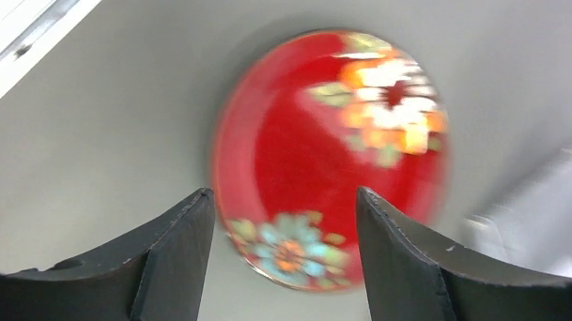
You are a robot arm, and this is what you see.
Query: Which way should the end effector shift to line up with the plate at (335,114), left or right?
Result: Right, I think.
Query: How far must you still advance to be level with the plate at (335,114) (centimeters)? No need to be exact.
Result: Roughly 8 cm.
